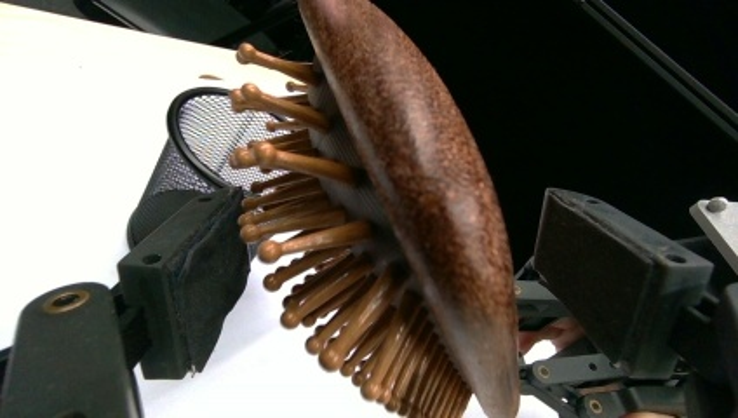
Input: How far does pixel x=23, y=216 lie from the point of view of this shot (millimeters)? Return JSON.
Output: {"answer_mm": 210}
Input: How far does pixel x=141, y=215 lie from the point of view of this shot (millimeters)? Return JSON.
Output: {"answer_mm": 232}
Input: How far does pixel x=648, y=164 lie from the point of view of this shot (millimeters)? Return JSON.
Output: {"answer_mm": 972}
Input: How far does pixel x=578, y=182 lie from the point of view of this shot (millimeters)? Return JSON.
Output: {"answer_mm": 1080}
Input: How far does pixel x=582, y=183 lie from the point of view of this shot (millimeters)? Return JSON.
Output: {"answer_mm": 1076}
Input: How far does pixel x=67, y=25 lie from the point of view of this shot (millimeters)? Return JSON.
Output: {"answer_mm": 348}
